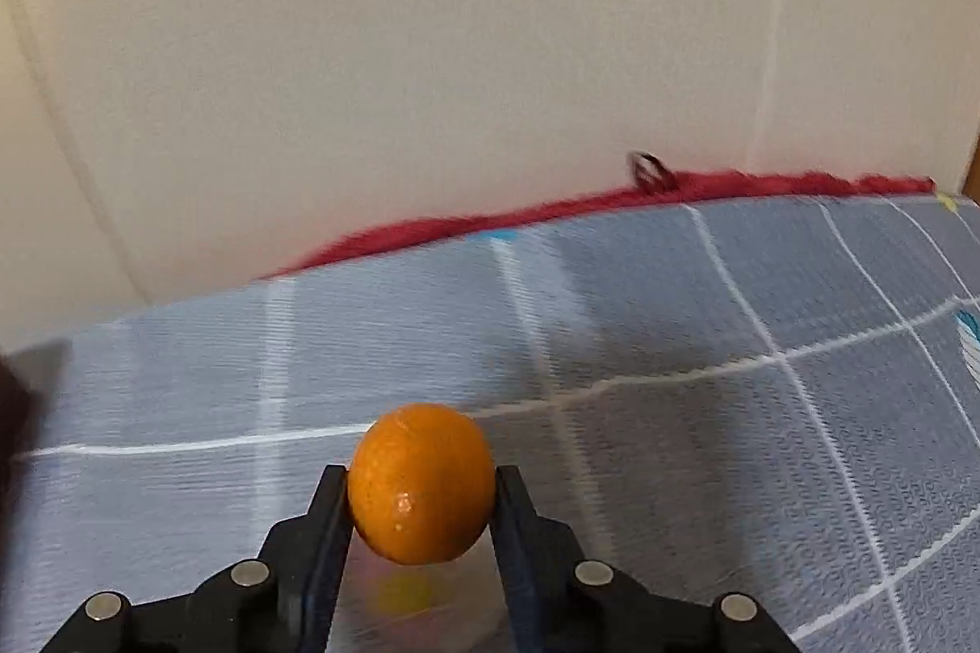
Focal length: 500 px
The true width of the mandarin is 3.0 cm.
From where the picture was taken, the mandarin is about 9.2 cm away.
